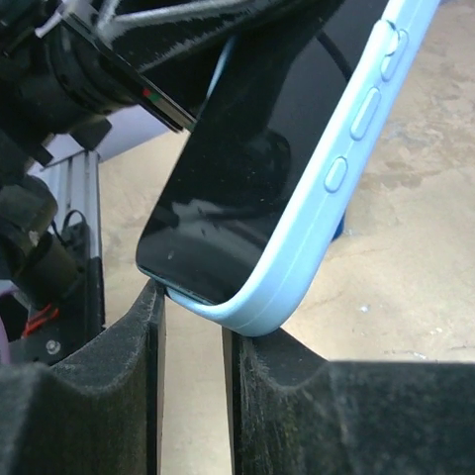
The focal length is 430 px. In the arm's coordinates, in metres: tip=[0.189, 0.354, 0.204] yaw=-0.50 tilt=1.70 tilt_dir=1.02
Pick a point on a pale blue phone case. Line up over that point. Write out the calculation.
Pale blue phone case: at (259, 309)
Spot straight below the gripper: (197, 288)
Gap right in the image: about 0.028 m
Gap up in the image: about -0.043 m
Image right, in the arm's axes = (cos(yaw), sin(yaw)) = (cos(-0.50), sin(-0.50)) = (0.878, -0.479)
Image up, in the arm's axes = (-sin(yaw), cos(yaw)) = (0.479, 0.878)
Move = gap right * image right + gap up * image up = 0.028 * (0.878, -0.479) + (-0.043) * (0.479, 0.878) = (0.004, -0.051) m
Goal = tip + move = (0.189, 0.354) + (0.004, -0.051) = (0.193, 0.303) m
Length of the move = sqrt(0.004^2 + (-0.051)^2) = 0.051 m
Already lined up (within 0.02 m)? 0.051 >= 0.02, so no
